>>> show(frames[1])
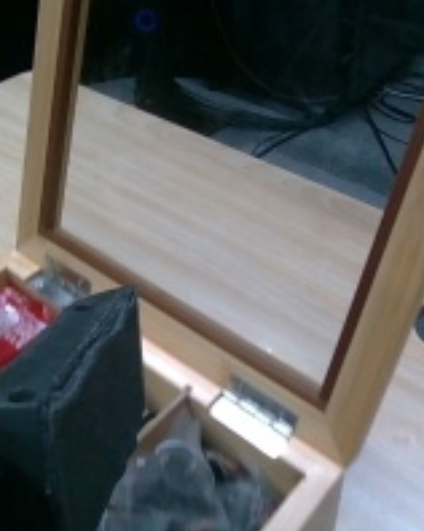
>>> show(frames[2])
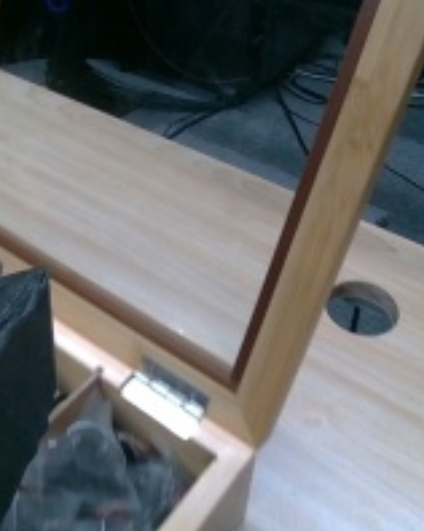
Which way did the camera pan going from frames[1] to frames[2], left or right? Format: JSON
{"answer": "right"}
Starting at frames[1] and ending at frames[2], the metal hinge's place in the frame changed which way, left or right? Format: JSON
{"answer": "left"}
